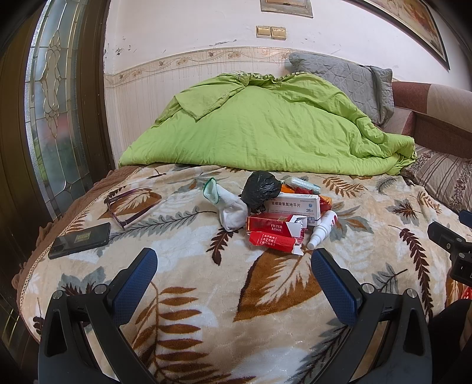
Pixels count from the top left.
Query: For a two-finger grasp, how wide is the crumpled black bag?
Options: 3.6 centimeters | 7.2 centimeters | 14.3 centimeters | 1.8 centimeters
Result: 7.2 centimeters
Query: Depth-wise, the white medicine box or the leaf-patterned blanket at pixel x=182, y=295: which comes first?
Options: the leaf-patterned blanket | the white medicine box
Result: the leaf-patterned blanket
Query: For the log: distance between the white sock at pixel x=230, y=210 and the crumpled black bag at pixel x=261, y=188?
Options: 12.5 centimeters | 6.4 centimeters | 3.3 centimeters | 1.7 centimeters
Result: 6.4 centimeters
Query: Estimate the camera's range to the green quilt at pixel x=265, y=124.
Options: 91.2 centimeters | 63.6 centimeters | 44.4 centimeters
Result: 63.6 centimeters
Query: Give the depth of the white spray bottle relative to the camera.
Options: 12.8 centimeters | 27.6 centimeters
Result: 27.6 centimeters
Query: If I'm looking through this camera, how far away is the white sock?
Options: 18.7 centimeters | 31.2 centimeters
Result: 31.2 centimeters
